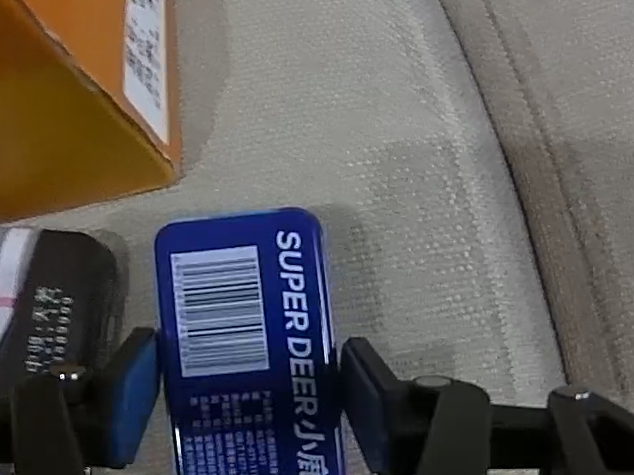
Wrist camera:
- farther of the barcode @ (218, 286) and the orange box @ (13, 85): orange box
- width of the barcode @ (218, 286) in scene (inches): 0.7
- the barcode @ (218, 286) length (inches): 1.0
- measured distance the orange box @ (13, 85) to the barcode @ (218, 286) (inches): 2.9
